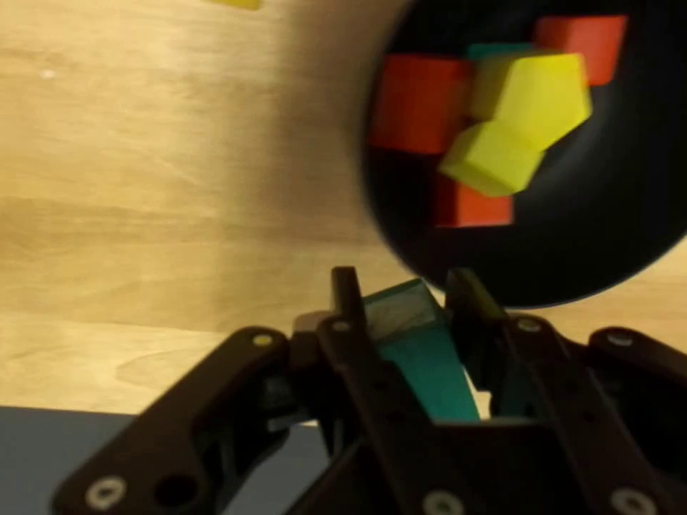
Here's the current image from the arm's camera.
### The small yellow block near (490,159) is the destination. Which way should the black bowl near (633,176) be pushed: left or right?
left

### If the black bowl near (633,176) marks the destination, how far should the teal block near (481,51) travel left/right, up/down and forward/back as the camera sees it?
right 3.4 inches, down 2.1 inches, forward 1.2 inches

### Is the small yellow block near (490,159) narrow enough to go between the gripper's fingers at their full opening of 2.8 inches?
yes

### Up or down in the image: which way must the teal block near (481,51) move to reach the small yellow block near (490,159)?
down

